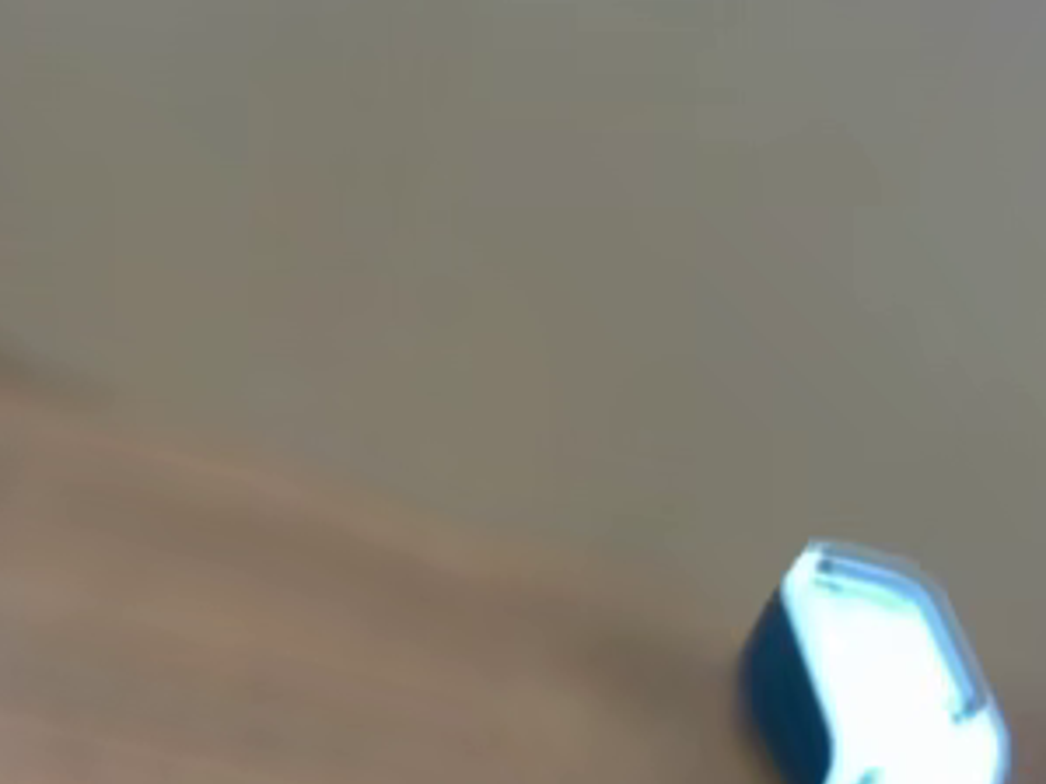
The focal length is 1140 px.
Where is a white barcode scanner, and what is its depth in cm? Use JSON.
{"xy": [872, 708], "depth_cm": 49.1}
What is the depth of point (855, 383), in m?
0.646
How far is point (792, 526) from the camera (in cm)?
67.7
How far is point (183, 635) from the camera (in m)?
0.468
